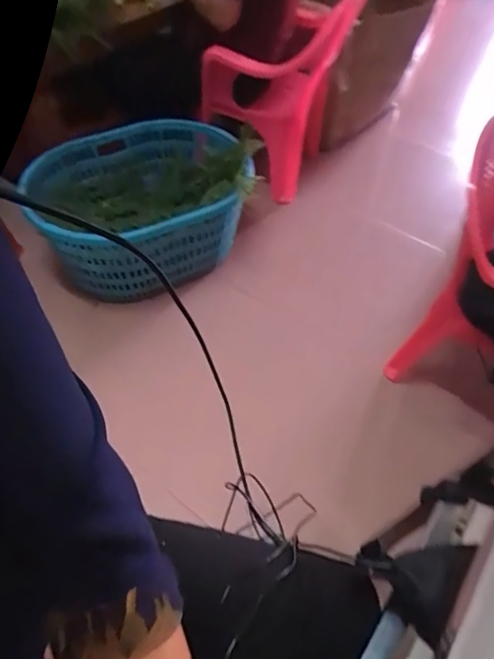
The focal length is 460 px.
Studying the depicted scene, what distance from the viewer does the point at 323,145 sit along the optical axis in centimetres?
192.5

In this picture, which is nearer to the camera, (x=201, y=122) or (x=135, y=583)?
(x=135, y=583)

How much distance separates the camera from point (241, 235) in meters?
1.690

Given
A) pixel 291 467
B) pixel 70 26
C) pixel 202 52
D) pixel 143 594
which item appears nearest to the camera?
pixel 143 594

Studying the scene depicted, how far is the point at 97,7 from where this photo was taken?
45.66 inches

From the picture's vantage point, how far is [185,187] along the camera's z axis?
140.0 cm

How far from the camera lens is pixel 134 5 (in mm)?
1357

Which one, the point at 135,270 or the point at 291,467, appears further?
the point at 291,467

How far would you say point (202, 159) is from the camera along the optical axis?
54.23 inches

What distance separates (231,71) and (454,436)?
1244 mm

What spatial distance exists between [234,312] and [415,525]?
1136mm

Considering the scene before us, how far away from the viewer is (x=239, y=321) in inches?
66.09

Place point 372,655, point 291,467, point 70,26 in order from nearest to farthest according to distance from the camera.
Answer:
point 372,655 → point 70,26 → point 291,467

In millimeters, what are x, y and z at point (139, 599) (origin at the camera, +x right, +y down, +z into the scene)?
(-62, 156, 267)

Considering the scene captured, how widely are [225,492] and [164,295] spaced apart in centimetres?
59.3

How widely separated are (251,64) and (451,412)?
1094 mm

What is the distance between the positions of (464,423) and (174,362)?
2.709 ft

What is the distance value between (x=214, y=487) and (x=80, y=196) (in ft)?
3.154

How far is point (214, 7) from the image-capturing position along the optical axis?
46.64 inches

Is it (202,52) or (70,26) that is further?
(202,52)

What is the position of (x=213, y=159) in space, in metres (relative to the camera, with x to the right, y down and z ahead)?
(-0.098, -0.496, 1.340)

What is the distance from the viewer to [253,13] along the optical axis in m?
1.150

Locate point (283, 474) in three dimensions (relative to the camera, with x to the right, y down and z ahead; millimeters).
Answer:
(122, 480, 1524)
